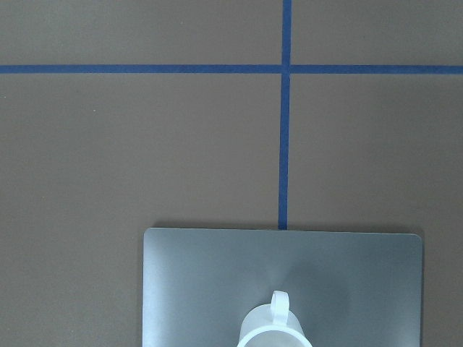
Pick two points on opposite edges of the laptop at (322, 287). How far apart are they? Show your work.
Actual size ≈ 30.5 cm
Opposite edges: (142, 287), (422, 287)
Size in the image = 422 − 142 = 280 px
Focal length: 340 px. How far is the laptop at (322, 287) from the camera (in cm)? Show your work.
Depth = focal length × actual size / size in the image = 340 × 30.5 / 280 = 37.0 cm
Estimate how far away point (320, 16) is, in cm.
37.5
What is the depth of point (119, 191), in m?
0.39
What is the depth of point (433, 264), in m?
0.37
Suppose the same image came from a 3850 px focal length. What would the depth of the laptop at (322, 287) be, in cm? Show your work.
Depth = focal length × actual size / size in the image = 3850 × 30.5 / 280 = 419.4 cm
